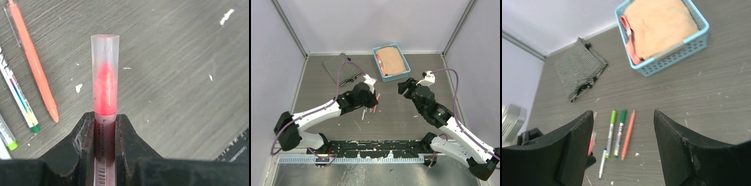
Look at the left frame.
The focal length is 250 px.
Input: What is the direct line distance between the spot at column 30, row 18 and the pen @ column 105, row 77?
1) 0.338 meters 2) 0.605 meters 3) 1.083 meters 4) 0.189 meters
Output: 4) 0.189 meters
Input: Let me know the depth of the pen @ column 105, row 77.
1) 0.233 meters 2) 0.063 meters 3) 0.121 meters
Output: 3) 0.121 meters
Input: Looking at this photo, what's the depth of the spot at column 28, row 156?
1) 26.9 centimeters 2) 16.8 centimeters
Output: 1) 26.9 centimeters
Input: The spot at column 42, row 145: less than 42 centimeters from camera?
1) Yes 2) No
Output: 1) Yes
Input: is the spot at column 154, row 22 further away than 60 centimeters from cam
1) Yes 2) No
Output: 2) No
